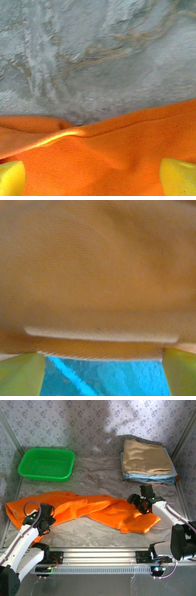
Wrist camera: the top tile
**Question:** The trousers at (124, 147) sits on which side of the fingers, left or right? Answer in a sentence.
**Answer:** Compared with the jaws, the trousers at (124, 147) is off to the right.

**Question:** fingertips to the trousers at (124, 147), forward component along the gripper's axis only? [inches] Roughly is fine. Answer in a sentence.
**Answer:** The approach depth from the fingertips to the trousers at (124, 147) is about 1 inch.

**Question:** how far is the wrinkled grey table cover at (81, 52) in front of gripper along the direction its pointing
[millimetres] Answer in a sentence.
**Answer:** The wrinkled grey table cover at (81, 52) lies ahead of the gripper tips, along the gripper axis, by 87 millimetres.

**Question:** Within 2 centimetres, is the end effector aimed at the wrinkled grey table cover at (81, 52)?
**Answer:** No.

